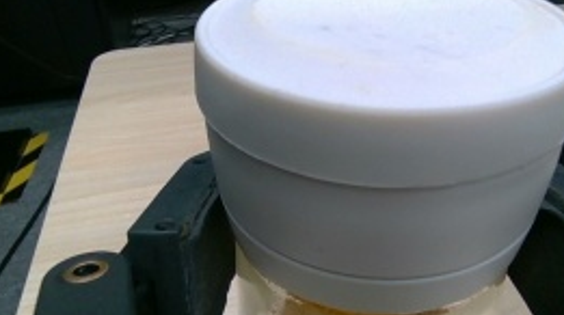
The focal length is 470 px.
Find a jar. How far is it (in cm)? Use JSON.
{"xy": [390, 78], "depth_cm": 5.5}
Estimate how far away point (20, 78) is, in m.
1.515
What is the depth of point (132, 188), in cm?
29.7
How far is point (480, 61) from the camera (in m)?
0.058
